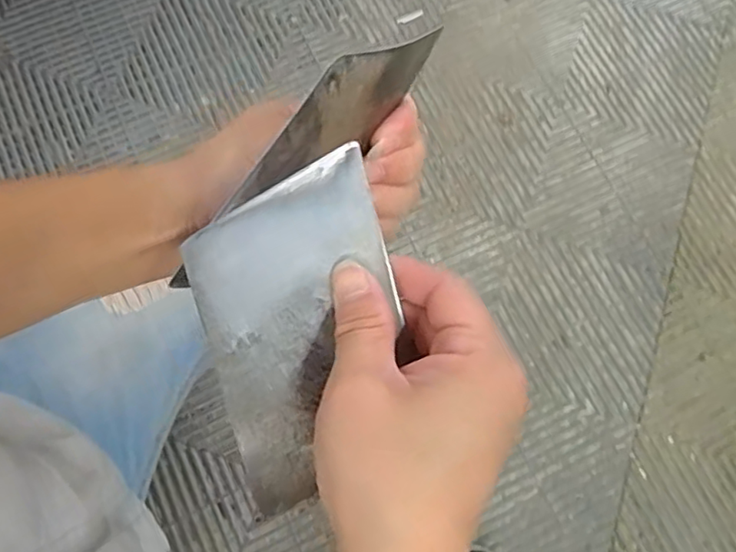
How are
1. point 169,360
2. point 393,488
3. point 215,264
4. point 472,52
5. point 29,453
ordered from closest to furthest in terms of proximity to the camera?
point 393,488 → point 215,264 → point 29,453 → point 169,360 → point 472,52

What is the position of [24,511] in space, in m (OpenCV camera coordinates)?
(-0.172, 0.118, 0.304)

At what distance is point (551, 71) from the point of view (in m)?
0.87

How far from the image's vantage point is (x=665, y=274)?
789mm

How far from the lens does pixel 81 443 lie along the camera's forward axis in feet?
1.23

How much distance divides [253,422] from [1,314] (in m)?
0.14

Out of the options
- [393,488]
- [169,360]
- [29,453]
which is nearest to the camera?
[393,488]

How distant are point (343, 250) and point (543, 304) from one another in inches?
23.60

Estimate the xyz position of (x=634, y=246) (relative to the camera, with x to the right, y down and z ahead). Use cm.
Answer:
(34.8, -3.9, 79.5)

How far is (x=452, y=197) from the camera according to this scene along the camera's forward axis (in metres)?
0.80

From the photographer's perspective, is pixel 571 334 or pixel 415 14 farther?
pixel 415 14

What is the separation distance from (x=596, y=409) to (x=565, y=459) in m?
0.07

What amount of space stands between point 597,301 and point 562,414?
0.15 metres

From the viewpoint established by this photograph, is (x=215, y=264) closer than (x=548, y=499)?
Yes

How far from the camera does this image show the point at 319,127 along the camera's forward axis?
21.4 centimetres

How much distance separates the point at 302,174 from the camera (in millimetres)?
228

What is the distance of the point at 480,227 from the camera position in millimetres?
810

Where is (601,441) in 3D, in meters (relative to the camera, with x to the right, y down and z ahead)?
(0.282, 0.201, 0.737)

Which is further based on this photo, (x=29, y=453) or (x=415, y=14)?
(x=415, y=14)

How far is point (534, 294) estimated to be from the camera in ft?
2.58

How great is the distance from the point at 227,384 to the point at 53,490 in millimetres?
170

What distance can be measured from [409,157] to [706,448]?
0.68 metres

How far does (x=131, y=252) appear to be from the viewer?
0.28 metres
